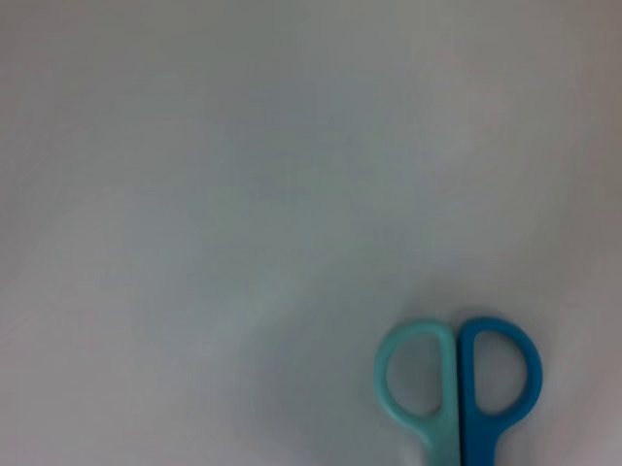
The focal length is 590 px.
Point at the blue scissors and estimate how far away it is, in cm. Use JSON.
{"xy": [459, 436], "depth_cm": 18.5}
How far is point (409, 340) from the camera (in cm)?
19.0
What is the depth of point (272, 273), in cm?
19.3
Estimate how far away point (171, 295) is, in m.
0.193
